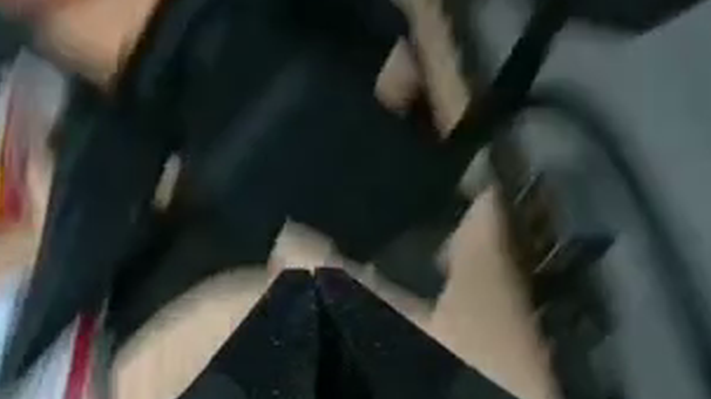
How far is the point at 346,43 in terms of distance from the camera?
0.210 metres

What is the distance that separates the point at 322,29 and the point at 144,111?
5.3cm

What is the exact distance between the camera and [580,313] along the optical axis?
0.410m

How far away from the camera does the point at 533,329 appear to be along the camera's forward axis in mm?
419

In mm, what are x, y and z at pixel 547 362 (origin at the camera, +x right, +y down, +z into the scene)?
(95, 83, 410)

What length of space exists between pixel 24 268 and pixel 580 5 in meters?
0.334

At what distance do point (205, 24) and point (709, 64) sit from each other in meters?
1.800

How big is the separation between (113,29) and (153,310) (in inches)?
13.30

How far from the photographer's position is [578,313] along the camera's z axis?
16.24 inches

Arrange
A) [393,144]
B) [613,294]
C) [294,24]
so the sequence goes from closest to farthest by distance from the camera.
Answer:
1. [393,144]
2. [294,24]
3. [613,294]

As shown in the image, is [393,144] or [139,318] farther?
[139,318]

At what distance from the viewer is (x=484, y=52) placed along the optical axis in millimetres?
527

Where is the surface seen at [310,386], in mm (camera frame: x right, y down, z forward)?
(-4, 17, 72)

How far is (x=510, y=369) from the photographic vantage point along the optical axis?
40.4cm

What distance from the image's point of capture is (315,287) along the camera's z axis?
99 millimetres

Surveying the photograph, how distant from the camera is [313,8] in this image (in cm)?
20.3

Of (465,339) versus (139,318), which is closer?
(139,318)

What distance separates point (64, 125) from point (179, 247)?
0.047 meters

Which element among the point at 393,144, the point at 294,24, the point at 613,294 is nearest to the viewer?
the point at 393,144

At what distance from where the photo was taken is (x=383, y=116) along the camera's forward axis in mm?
168

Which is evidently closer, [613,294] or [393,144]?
[393,144]

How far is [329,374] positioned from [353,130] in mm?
87

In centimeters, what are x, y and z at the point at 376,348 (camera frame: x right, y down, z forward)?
(0.2, 1.5, 8.1)
